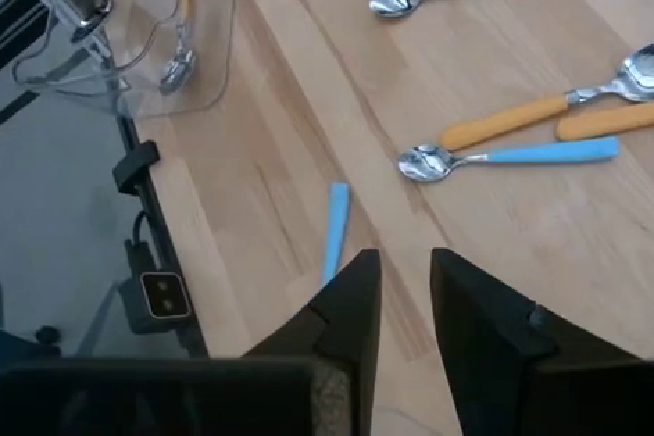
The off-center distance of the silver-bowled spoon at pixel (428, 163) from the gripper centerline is forty-three millimetres to the right.
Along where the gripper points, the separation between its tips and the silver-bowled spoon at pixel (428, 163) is two hundred forty-four millimetres.
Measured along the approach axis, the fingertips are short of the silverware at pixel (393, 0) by three hundred thirty-two millimetres.
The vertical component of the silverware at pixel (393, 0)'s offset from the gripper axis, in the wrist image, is seventy-three millimetres up.
